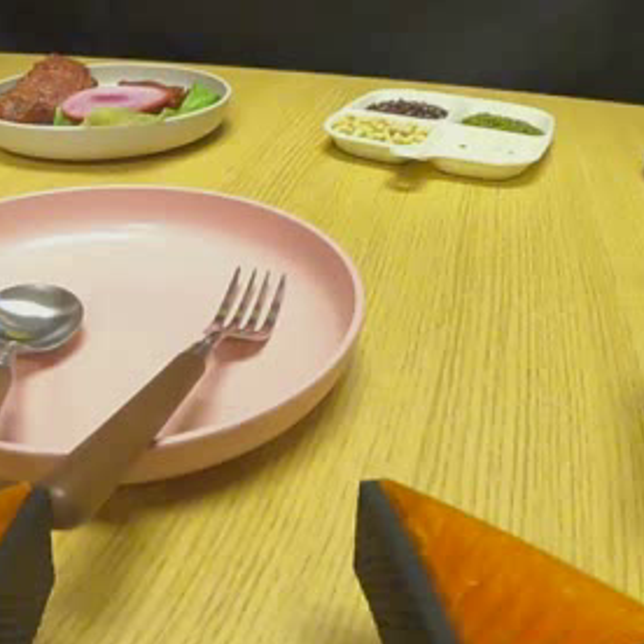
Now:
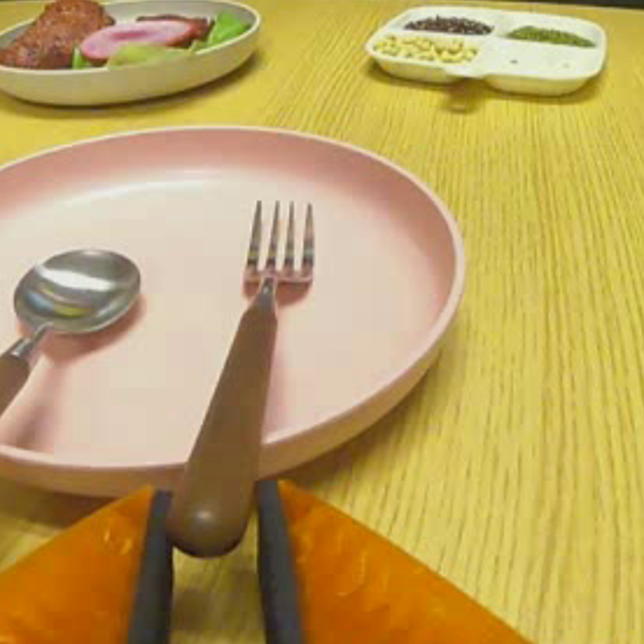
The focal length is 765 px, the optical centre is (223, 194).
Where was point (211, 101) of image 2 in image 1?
[175, 165]
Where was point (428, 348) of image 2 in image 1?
[310, 387]
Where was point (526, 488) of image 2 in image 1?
hidden
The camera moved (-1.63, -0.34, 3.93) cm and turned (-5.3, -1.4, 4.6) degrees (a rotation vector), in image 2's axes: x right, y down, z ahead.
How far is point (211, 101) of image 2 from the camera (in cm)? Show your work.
Match in image 1: (175, 165)
Lens distortion: too large to triangulate
Depth ≈ 49.0 cm
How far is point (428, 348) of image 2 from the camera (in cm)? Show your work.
Match in image 1: (310, 387)
Lens distortion: too large to triangulate
Depth ≈ 19.1 cm
